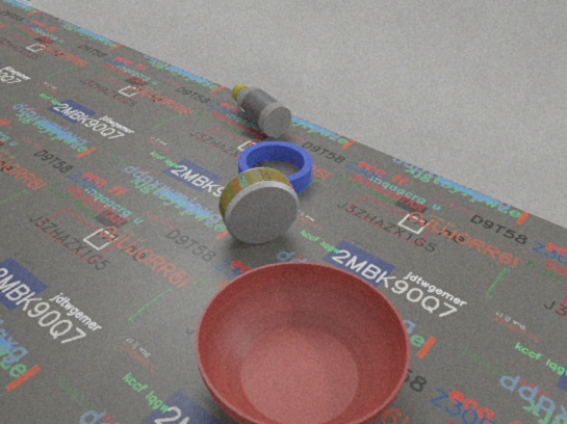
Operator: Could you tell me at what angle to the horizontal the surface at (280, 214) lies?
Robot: 90°
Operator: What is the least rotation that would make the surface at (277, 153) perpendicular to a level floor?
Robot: 0°
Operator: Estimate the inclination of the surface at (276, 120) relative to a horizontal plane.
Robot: 90°
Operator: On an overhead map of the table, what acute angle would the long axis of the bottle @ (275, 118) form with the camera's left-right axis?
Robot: 56°
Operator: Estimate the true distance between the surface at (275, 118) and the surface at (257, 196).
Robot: 9.5 inches
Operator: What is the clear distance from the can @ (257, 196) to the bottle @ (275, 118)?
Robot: 7.2 inches
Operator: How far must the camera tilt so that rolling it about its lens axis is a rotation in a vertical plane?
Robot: 38°
